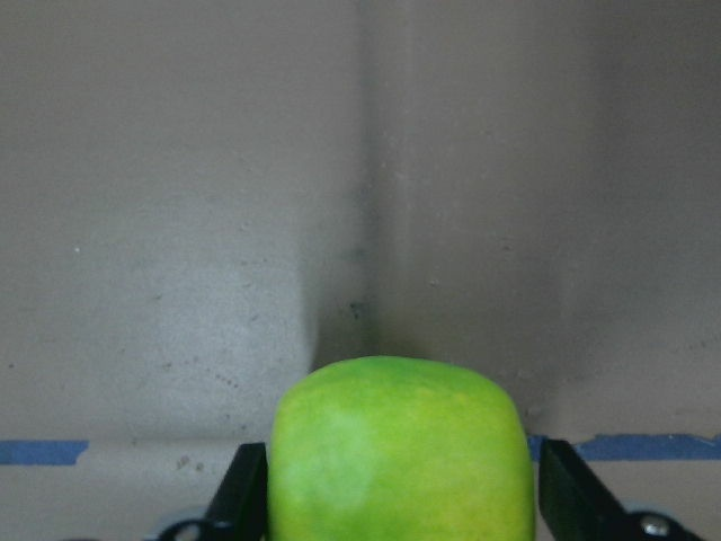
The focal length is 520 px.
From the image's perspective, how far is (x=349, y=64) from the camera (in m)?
0.164

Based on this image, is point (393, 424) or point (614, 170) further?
point (614, 170)

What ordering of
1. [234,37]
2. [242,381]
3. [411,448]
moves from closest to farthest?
[411,448], [234,37], [242,381]

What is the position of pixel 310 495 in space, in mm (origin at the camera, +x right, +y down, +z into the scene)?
(-13, 54, 123)

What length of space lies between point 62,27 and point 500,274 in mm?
162

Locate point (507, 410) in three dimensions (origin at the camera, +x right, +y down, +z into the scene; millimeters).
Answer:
(38, 39, 141)

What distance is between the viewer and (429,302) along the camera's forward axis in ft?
0.579

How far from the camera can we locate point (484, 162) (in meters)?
0.168

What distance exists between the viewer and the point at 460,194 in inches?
6.68

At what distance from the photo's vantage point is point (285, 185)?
171 millimetres

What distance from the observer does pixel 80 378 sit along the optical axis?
18.6cm

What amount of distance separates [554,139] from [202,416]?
15.3 cm

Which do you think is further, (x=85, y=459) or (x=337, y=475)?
(x=85, y=459)

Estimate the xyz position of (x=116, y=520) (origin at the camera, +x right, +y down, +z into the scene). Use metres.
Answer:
(-0.095, 0.096, 0.196)

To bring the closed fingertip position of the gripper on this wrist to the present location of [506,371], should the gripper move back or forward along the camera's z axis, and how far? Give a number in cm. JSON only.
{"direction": "forward", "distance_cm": 2.0}

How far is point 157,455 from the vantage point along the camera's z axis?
7.49 inches

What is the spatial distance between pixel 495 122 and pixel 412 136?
1.04 inches

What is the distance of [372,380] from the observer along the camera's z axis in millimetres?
136

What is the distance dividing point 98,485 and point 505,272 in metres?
0.168

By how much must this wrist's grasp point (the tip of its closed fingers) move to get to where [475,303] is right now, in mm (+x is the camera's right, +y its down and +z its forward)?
(26, -48, 16)

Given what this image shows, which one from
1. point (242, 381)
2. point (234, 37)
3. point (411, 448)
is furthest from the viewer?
point (242, 381)

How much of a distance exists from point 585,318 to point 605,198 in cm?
4.0

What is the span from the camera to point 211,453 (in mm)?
189

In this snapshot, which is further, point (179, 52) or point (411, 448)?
point (179, 52)

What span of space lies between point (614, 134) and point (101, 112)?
0.165 metres

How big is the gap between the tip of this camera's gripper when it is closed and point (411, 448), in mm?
43

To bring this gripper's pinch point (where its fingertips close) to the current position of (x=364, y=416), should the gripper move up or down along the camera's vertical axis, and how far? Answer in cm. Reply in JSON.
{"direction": "up", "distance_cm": 2.4}
